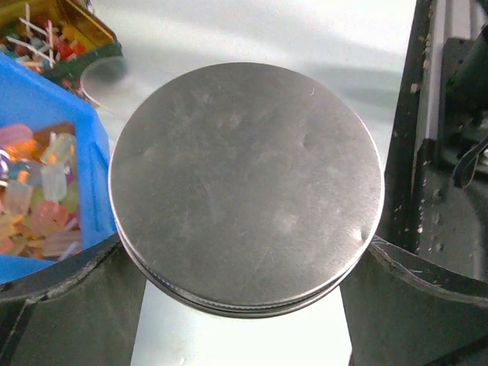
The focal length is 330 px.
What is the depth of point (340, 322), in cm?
21.2
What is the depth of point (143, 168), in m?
0.094
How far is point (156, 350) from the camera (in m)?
0.204
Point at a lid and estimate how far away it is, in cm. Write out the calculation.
Pixel: (245, 174)
Endpoints: (112, 159), (378, 220)
Span in pixels = √((378 − 112)² + (220 − 159)²) = 273 px
Physical span ≈ 7.8 cm
Distance from the camera = focal length × physical span / span in pixels = 330 × 7.8 / 273 = 9.4 cm
